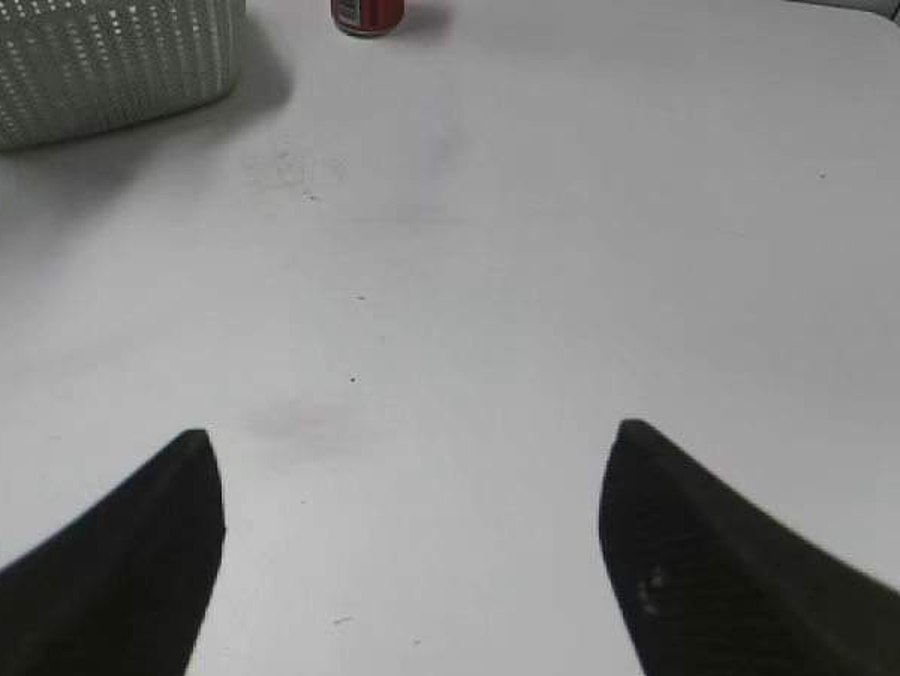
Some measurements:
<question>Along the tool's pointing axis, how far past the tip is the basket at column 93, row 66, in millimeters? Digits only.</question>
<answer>347</answer>
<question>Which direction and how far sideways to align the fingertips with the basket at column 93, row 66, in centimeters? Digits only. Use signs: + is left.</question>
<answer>17.5</answer>
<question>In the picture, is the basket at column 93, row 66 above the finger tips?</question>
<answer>yes</answer>
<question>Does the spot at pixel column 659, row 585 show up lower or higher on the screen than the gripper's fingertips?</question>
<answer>lower</answer>
